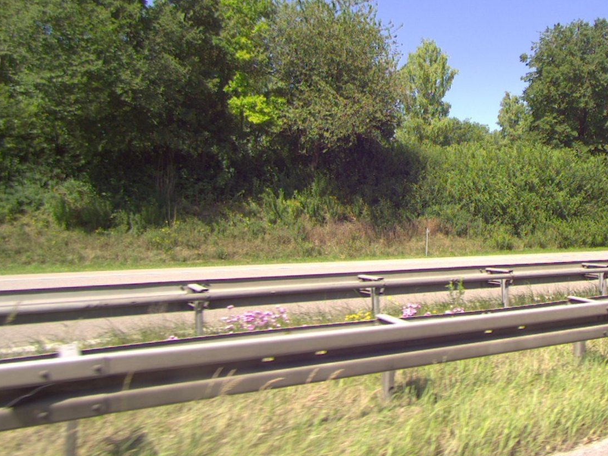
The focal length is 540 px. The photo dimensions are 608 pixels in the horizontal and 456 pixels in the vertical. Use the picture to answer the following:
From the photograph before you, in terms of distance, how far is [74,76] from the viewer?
75.0 feet

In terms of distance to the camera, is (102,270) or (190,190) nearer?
(102,270)

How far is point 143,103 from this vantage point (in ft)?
81.3

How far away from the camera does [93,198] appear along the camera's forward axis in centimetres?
2524

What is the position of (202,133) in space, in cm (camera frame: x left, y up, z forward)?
(496, 459, 2820)

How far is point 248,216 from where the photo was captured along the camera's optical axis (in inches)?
1092

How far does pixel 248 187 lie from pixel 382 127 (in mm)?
8756

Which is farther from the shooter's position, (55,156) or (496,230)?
(496,230)

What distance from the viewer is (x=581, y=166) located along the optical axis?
120 ft

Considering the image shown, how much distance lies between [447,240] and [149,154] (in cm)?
1669

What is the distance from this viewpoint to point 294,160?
3507 cm

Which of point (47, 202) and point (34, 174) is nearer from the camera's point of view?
point (47, 202)

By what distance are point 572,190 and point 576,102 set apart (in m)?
8.59

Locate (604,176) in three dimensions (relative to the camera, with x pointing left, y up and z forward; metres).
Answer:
(-21.27, 3.47, 35.85)

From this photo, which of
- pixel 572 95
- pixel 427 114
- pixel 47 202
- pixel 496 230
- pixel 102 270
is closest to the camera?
pixel 102 270

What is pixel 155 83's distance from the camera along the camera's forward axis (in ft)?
81.0

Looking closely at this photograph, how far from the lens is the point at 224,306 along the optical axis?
607 centimetres

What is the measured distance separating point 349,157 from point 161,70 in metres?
12.7

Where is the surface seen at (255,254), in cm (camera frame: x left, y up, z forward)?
(215, -118, 2591)

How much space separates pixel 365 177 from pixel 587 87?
20.6m

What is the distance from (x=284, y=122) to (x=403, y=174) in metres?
8.21

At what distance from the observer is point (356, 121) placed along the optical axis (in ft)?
90.7

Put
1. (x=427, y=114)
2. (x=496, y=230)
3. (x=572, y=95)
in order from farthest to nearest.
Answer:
(x=427, y=114) → (x=572, y=95) → (x=496, y=230)
